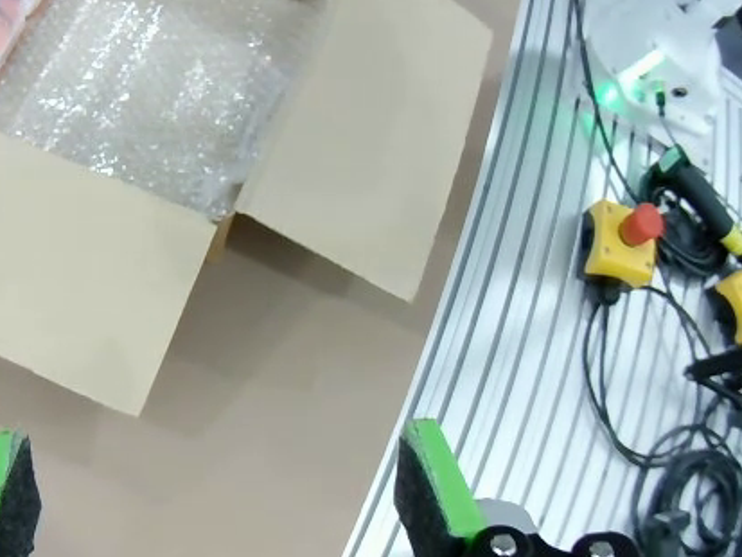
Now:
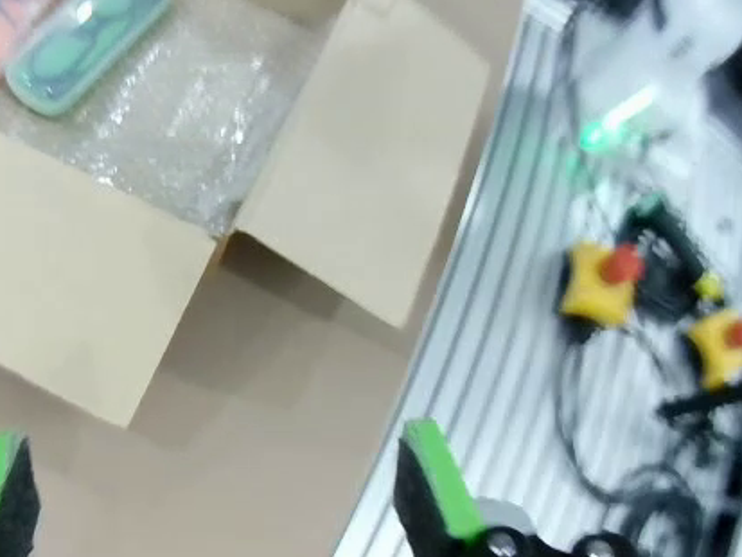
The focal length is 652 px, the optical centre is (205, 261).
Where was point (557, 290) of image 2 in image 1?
[579, 252]
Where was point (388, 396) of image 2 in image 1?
[406, 371]
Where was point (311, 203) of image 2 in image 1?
[313, 181]
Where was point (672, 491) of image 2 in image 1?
[710, 451]
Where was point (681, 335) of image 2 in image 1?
[710, 292]
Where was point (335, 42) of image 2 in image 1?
[329, 15]
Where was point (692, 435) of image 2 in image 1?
[728, 394]
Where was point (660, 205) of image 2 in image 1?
[680, 163]
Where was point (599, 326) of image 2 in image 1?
[624, 286]
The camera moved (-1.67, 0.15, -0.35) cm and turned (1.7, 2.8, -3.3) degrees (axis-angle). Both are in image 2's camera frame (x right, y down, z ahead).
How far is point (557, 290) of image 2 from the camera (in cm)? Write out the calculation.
Match in image 1: (579, 252)
Lens distortion: too large to triangulate
Estimated depth ≈ 67.1 cm
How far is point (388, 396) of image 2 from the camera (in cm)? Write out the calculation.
Match in image 1: (406, 371)
Lens distortion: too large to triangulate
Estimated depth ≈ 46.1 cm
